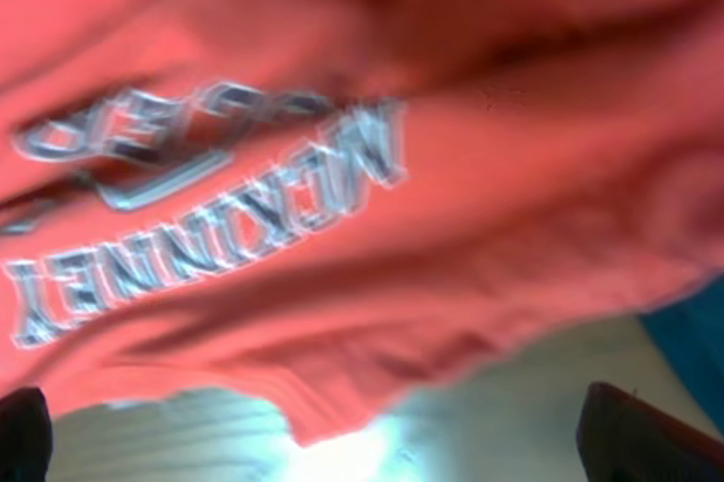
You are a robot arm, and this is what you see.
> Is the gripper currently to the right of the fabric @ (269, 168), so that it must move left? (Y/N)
Y
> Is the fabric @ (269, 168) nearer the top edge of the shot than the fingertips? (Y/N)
Y.
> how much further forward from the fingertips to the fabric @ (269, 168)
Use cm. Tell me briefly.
Estimated 16.0 cm.
